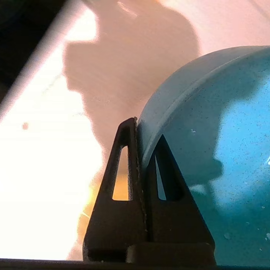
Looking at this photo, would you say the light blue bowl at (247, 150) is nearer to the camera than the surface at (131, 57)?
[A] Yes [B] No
[A]
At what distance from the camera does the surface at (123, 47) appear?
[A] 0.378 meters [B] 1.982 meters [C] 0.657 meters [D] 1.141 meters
[A]
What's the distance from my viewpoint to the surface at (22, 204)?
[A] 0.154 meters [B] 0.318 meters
[B]
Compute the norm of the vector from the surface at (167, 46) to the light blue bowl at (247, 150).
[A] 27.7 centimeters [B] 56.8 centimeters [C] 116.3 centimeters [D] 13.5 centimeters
[A]
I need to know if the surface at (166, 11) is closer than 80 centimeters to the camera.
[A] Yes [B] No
[A]
